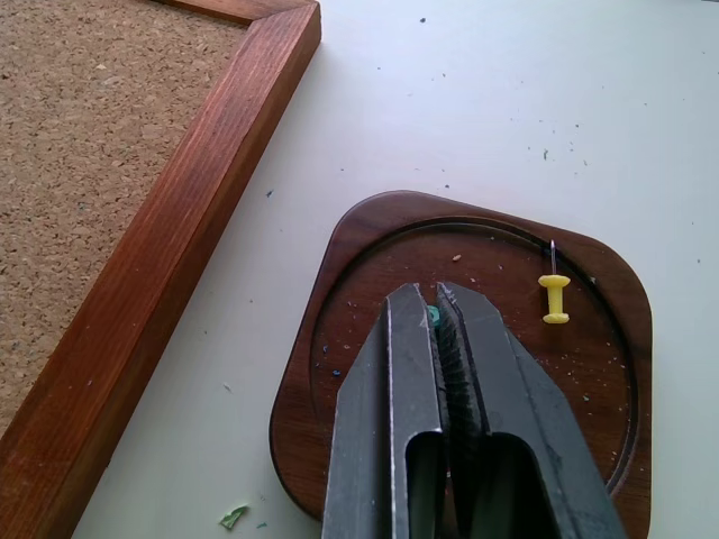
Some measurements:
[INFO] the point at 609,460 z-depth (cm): 12
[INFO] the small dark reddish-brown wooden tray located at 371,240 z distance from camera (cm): 13
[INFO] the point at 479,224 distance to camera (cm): 14
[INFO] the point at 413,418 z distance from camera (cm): 6
